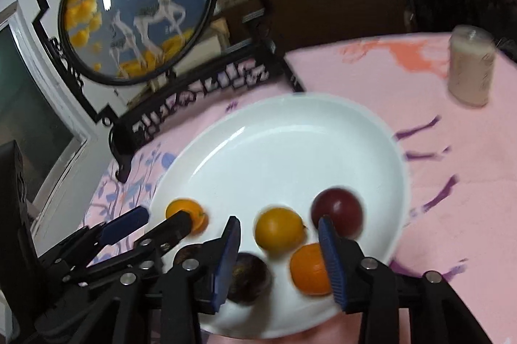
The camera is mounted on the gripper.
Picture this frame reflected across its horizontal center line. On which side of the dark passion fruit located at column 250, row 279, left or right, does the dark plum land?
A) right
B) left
A

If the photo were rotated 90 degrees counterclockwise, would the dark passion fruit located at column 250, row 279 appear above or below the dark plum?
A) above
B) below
B

